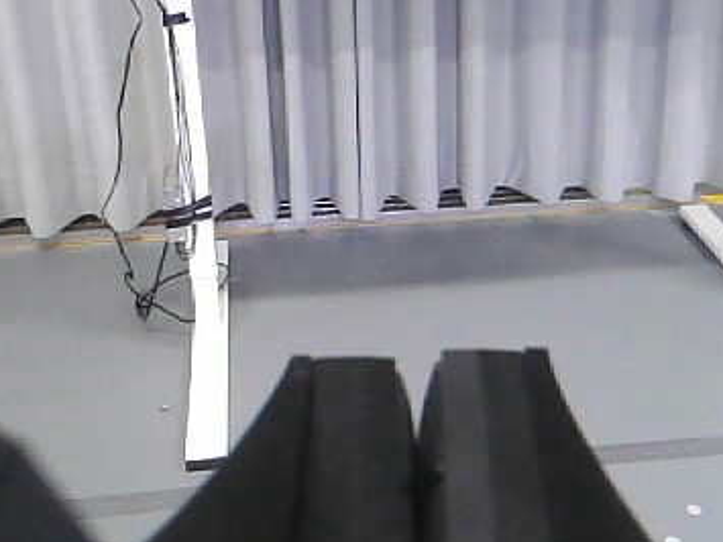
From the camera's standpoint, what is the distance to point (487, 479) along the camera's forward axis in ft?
0.29

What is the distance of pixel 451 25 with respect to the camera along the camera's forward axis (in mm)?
2017

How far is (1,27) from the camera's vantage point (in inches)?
74.97

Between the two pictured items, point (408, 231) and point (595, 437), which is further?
point (408, 231)

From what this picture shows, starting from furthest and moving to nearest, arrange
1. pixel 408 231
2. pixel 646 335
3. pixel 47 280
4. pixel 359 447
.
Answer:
pixel 408 231
pixel 47 280
pixel 646 335
pixel 359 447

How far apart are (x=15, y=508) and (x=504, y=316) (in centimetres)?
118.9

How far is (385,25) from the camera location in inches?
78.19

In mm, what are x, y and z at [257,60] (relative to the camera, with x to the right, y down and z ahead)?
(-207, -417, 1981)

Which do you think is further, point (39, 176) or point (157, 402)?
point (39, 176)

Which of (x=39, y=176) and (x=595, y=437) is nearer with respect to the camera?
(x=595, y=437)

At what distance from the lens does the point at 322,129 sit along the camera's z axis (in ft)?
6.87

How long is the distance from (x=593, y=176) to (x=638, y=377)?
650 millimetres

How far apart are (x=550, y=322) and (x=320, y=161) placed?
61.6 cm

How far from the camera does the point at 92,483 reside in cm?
150.6

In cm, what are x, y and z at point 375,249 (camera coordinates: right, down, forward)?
(3.0, -4.4, 209.9)

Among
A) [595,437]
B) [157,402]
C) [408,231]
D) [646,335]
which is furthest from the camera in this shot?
[408,231]

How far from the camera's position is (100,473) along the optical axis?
1.52m

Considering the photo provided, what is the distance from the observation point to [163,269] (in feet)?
6.64

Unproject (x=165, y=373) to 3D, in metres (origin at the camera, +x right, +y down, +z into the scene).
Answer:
(-0.324, 0.169, 1.731)

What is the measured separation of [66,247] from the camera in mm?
2129

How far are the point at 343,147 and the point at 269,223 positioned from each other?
0.760ft

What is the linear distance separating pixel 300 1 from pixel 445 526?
1927 millimetres

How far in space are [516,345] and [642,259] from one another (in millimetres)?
452
